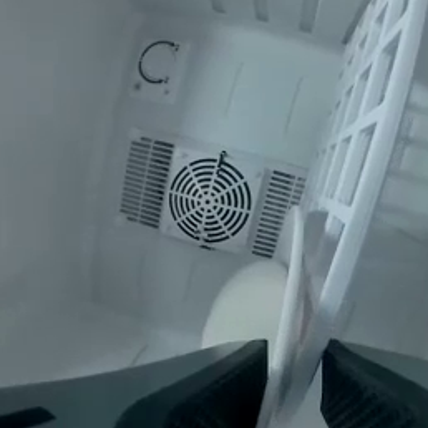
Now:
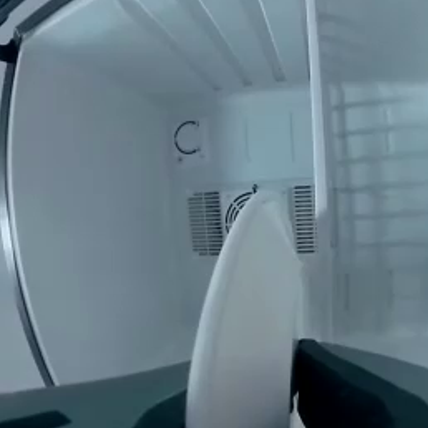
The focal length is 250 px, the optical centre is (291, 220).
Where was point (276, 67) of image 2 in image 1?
[310, 9]
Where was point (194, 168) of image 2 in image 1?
[153, 104]
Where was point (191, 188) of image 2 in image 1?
[140, 129]
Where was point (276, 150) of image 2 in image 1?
[266, 116]
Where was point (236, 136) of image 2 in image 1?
[220, 81]
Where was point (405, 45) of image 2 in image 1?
out of view
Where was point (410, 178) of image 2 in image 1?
[412, 207]
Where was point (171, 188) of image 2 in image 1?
[115, 121]
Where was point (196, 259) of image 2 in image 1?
[121, 224]
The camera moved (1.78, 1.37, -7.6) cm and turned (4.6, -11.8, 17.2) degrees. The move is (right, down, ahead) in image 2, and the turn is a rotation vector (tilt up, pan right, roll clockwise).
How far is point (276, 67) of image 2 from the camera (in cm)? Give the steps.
Same point in image 1: (310, 9)
Lens distortion: too large to triangulate
Depth ~ 24.6 cm
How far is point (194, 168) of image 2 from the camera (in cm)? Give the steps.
Same point in image 1: (153, 104)
Lens distortion: too large to triangulate
Depth ~ 32.4 cm
